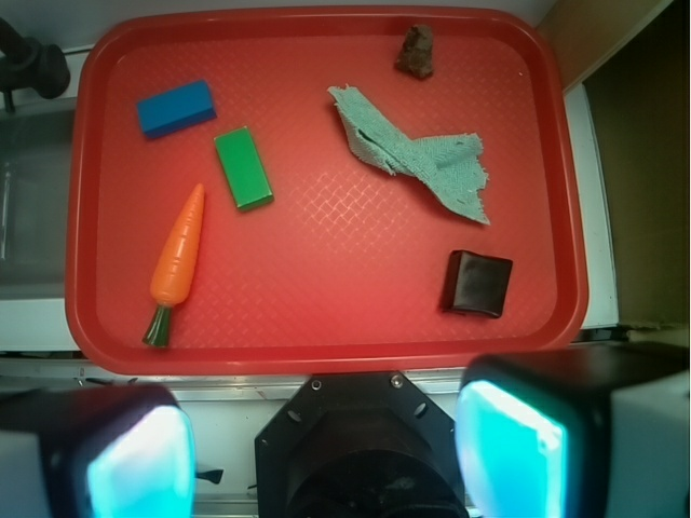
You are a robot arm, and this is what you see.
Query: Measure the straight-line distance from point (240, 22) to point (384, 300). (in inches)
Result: 10.8 in
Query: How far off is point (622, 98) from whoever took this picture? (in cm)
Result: 27.7 cm
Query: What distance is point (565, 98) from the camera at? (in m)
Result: 0.318 m
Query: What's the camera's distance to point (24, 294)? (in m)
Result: 0.296 m
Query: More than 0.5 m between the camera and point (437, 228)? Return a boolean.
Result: False
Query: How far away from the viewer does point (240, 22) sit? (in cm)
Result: 30.2 cm
